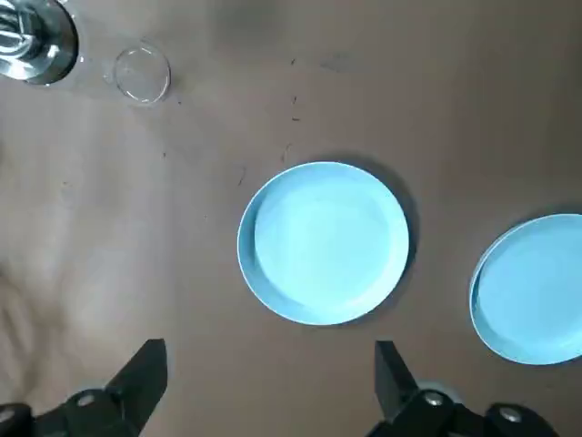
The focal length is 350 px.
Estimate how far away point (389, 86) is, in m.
0.358
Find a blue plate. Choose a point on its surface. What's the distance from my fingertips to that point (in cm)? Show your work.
Where the fingertips would meet: pixel (272, 343), depth ≈ 15.6 cm
Blue plate: pixel (322, 248), depth ≈ 39.9 cm
Ahead = object depth − fingertip depth = 39.9 − 15.6 = 24.3 cm
Right of the fingertips ≈ 4.3 cm
Down from the fingertips ≈ -2.3 cm
Straight-line distance = √(ahead² + right² + down²) = √(24.3² + 4.3² + (-2.3)²) = 24.8 cm
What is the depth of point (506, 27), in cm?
34.5
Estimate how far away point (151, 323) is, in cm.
42.6
